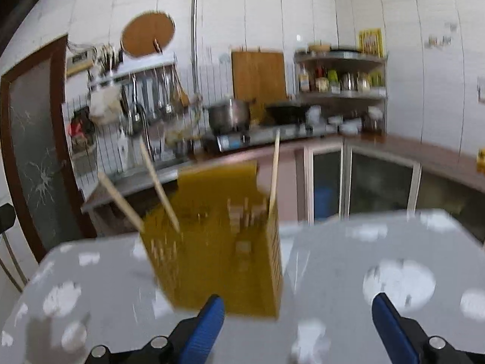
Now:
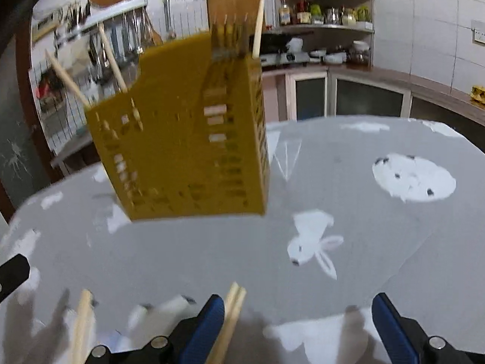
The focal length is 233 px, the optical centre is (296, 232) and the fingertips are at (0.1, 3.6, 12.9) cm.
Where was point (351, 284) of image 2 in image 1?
out of view
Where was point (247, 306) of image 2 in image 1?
out of view
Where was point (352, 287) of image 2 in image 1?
out of view
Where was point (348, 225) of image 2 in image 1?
[337, 333]
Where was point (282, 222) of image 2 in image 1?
[289, 328]
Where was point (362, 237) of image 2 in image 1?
[345, 343]
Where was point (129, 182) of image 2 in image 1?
[171, 277]
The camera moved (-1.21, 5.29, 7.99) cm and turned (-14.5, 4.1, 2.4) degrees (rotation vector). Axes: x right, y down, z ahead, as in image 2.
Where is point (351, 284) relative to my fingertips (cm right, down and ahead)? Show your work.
Same point in image 1: out of view, so can't triangulate
Estimated depth ≈ 14.8 cm
Right of the camera = (x − centre x) × depth ÷ focal length = (351 − 296) × 14.8 ÷ 233 = 3.5 cm
Down from the camera = (y − centre y) × depth ÷ focal length = (284 − 232) × 14.8 ÷ 233 = 3.3 cm
Offset = (right, down, depth) − fingertips = (3.5, 3.3, 14.8) − (0.1, 3.6, 12.9) = (3.4, -0.3, 1.9) cm
Would closing now pinch that exact spot? no
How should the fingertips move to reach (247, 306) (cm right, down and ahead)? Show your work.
Same point in image 1: out of view, so can't triangulate
Estimated depth ≈ 13.9 cm
Right of the camera ≈ -3.1 cm
Down from the camera ≈ 4.6 cm
Offset = (right, down, depth) − fingertips = (-3.1, 4.6, 13.9) − (0.1, 3.6, 12.9) = (-3.2, 1.0, 1.0) cm
Would closing now pinch that exact spot? maybe
